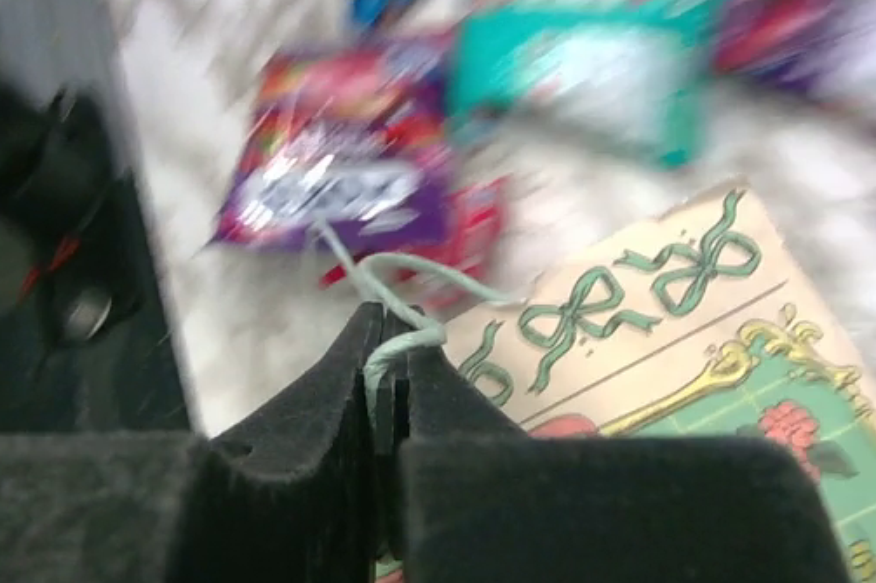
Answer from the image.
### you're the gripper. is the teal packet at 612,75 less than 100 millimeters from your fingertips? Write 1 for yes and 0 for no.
0

